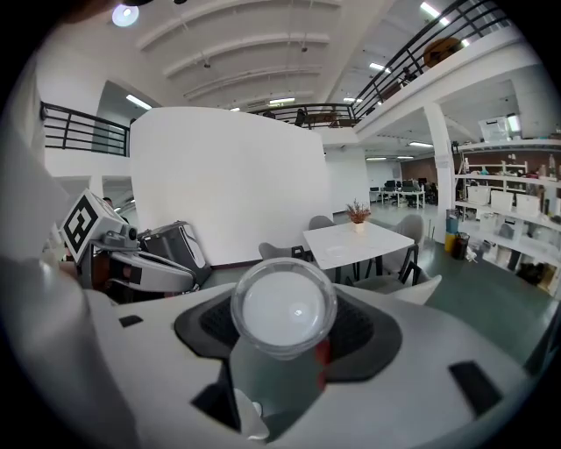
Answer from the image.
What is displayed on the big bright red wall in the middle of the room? The wall is white, not red, and it's blank.
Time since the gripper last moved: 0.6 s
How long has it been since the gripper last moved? It has been 0.6 s since the gripper last moved.
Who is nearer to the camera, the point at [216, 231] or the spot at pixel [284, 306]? spot at pixel [284, 306]
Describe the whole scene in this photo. A wide fisheye view shows a bright, high-ceilinged indoor space with a large white wall and a railed upper level. A white table with chairs around it stands in the middle, with loaded shelves on the right and bulky equipment on the left. In the foreground, the gripper has a round, clear-rimmed object between its dark fingers.
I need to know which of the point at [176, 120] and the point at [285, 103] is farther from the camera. point at [285, 103]
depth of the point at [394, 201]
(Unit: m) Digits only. 4.98
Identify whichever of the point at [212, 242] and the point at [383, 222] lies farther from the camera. point at [383, 222]
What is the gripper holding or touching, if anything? A round, clear-rimmed container
